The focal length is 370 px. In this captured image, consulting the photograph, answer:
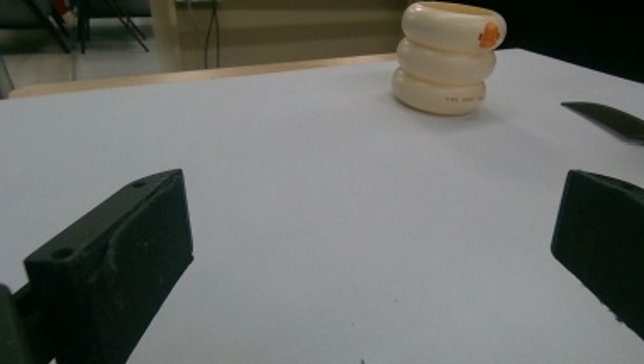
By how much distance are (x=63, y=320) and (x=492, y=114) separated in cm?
42.8

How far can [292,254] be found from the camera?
0.206 metres

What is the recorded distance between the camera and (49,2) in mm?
2926

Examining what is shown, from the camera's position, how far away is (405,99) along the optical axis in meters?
0.389

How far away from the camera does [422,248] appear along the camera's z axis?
21.7 cm

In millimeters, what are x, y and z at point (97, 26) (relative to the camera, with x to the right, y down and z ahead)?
(-2120, -1475, 3487)

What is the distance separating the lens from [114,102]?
363 millimetres

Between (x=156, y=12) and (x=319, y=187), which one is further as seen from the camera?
(x=156, y=12)

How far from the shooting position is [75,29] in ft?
10.627

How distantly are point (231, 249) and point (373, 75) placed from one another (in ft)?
1.179

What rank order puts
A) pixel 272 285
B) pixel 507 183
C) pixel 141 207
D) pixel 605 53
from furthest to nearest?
1. pixel 605 53
2. pixel 507 183
3. pixel 272 285
4. pixel 141 207

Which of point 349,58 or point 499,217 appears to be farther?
point 349,58

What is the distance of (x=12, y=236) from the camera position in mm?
205

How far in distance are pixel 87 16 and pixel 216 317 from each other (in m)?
3.695

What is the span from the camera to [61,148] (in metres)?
0.286

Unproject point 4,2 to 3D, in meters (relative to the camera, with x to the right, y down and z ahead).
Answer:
(-2.129, -1.206, 2.498)

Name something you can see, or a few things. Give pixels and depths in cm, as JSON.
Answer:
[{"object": "black blade", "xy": [634, 129], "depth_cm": 37.9}]

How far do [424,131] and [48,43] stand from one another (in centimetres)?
361.0
